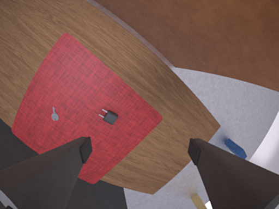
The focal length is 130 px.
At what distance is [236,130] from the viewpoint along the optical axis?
1952 millimetres

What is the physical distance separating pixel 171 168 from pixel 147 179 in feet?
0.402

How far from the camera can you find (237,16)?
0.869ft

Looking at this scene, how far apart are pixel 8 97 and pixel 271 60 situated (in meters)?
0.919

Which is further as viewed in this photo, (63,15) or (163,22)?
(163,22)

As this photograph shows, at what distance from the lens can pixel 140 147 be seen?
17.68 inches

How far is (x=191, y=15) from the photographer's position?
0.432m

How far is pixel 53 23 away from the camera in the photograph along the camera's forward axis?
25.7 cm

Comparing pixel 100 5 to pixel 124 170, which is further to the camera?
pixel 100 5

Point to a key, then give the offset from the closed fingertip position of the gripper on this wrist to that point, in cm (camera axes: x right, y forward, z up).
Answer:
(54, 115), offset (-26.0, 24.2, -0.2)

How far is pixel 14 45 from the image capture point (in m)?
0.238

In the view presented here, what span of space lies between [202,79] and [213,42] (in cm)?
100.8

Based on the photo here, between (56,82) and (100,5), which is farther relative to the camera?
(100,5)

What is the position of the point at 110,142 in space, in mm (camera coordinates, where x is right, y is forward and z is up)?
(-95, 414, -126)

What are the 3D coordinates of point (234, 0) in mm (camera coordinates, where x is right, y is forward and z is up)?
(279, 220, 304)

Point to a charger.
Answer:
[109, 117]

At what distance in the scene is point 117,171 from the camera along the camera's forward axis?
0.466 metres

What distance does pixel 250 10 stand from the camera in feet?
0.668

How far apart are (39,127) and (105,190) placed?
594 millimetres
